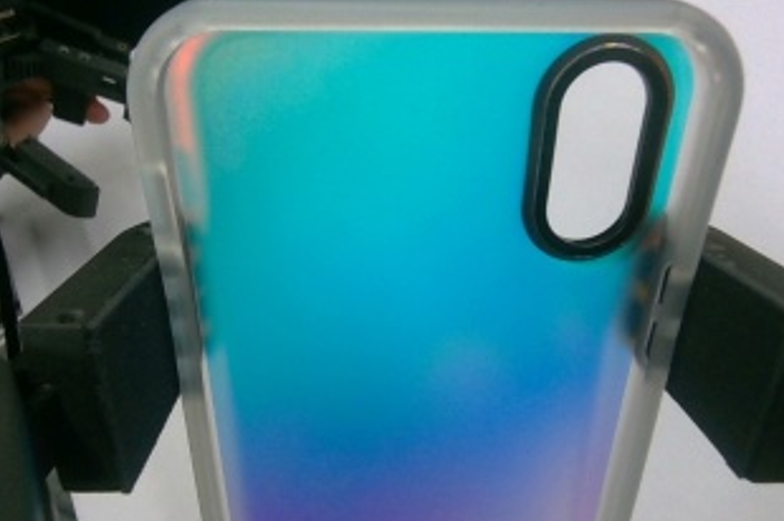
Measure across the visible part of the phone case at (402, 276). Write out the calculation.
Real size: about 8.0 cm
Endpoints: (163, 276), (694, 276)
Size in the image = 694 - 163 = 531 px
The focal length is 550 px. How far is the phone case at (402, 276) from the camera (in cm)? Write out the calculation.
Depth = focal length * real size / size in the image = 550 * 8.0 / 531 = 8.3 cm
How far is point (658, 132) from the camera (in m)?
0.076
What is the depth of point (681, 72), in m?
0.072
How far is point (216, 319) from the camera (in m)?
0.088
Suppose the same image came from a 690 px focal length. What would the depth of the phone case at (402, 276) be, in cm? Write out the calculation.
Depth = focal length * real size / size in the image = 690 * 8.0 / 531 = 10.4 cm
